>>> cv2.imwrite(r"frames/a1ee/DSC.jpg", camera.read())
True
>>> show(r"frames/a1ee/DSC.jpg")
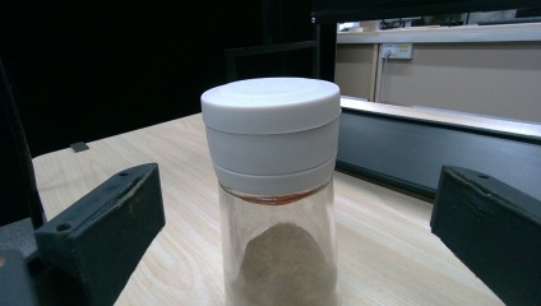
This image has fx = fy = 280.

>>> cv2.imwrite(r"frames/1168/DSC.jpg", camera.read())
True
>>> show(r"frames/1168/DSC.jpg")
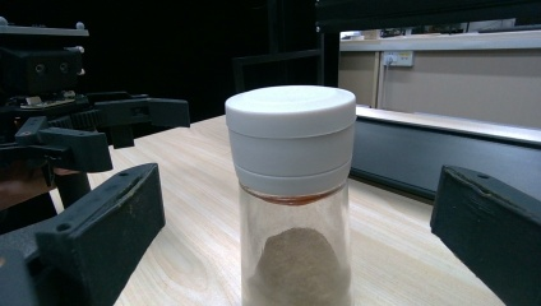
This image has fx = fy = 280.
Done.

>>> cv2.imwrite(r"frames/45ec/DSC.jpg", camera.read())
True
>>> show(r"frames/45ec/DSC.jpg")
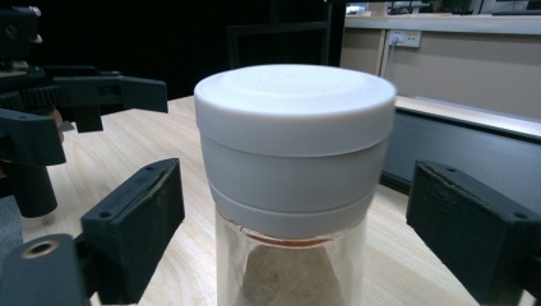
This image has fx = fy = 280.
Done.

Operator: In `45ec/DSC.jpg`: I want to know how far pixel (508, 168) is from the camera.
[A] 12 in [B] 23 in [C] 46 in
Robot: [A]
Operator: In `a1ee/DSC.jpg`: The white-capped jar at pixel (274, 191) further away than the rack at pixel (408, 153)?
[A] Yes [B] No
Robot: [B]
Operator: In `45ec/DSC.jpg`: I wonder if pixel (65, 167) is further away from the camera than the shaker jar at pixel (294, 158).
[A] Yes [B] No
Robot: [A]
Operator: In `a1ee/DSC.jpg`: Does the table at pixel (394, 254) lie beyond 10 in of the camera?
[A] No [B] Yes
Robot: [A]
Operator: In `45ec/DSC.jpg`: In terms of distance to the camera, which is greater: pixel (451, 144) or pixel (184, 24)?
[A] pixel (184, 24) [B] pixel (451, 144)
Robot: [A]
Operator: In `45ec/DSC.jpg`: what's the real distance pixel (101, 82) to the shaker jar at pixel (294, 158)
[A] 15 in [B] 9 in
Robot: [B]
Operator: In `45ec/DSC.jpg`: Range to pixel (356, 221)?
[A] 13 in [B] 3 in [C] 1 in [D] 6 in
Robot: [B]
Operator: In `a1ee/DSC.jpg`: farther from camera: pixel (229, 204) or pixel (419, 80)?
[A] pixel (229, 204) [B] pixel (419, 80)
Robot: [B]
